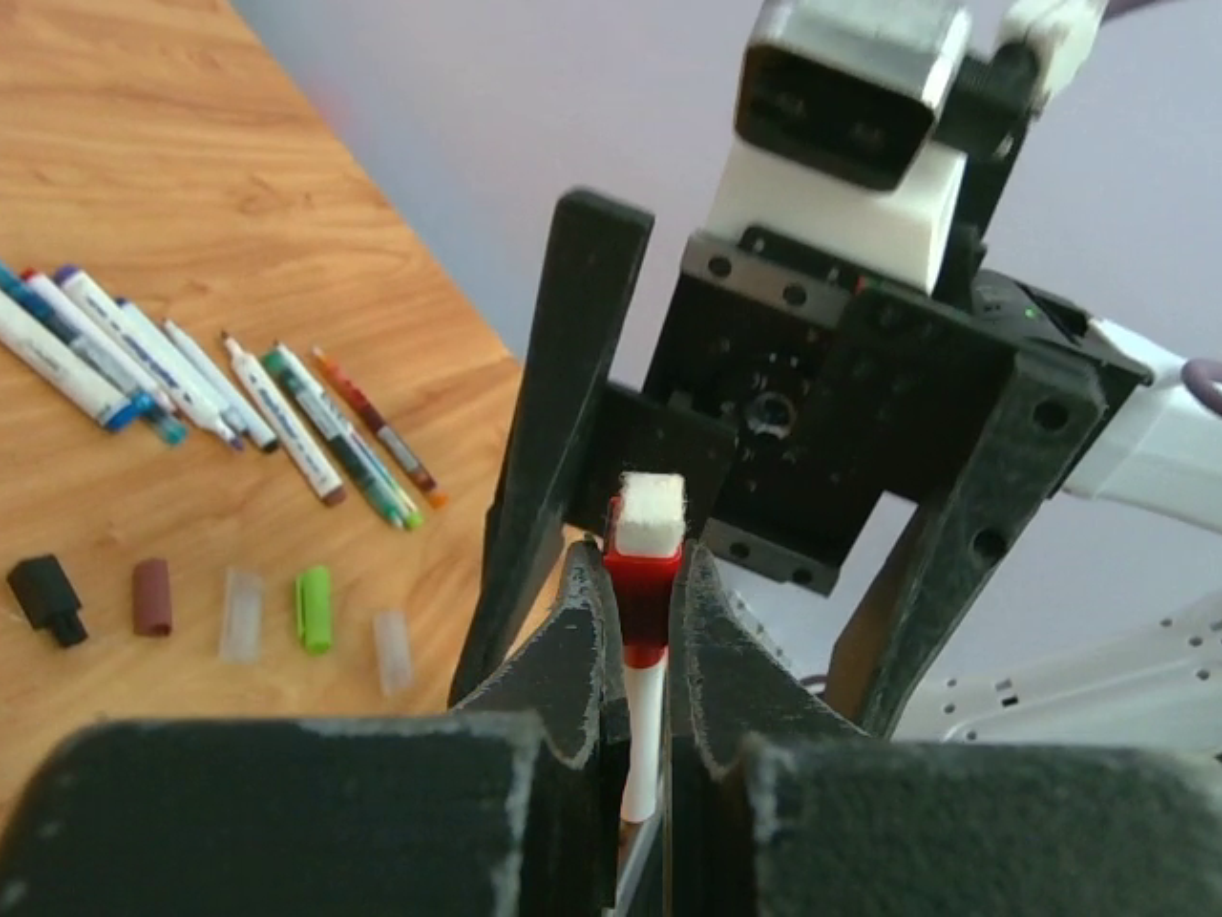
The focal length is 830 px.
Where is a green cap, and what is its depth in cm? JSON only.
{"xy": [314, 612], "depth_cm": 37.7}
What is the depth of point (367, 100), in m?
0.727
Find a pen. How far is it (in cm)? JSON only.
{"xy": [302, 449], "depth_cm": 43.1}
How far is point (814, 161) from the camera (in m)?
0.188
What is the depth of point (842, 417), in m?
0.210
